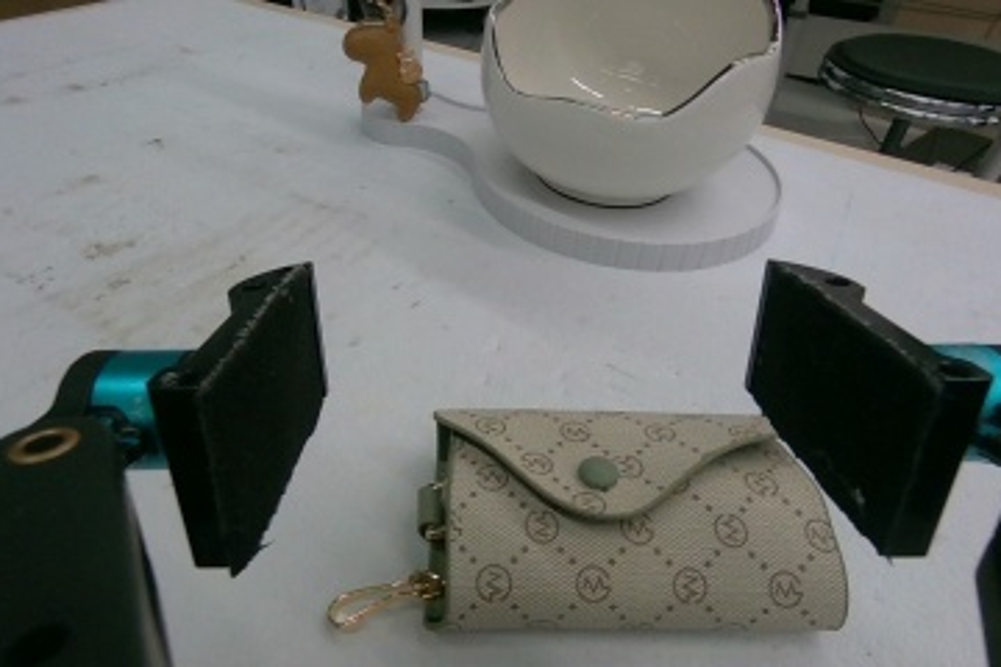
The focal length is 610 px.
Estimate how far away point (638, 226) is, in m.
0.288
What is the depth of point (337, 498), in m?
0.184
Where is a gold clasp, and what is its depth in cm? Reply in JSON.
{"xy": [421, 587], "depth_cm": 15.6}
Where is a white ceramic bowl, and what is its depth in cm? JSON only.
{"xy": [629, 81], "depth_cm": 33.2}
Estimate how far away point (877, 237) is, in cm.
31.6
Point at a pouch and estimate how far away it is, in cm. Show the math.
Position in the image: (613, 521)
Endpoints: (588, 412), (588, 626)
Apparent span = 626 - 412 = 214 px
Actual span ≈ 5.7 cm
Distance = focal length * actual span / apparent span = 610 * 5.7 / 214 = 16.2 cm
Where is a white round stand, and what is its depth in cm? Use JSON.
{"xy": [690, 232], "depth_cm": 28.6}
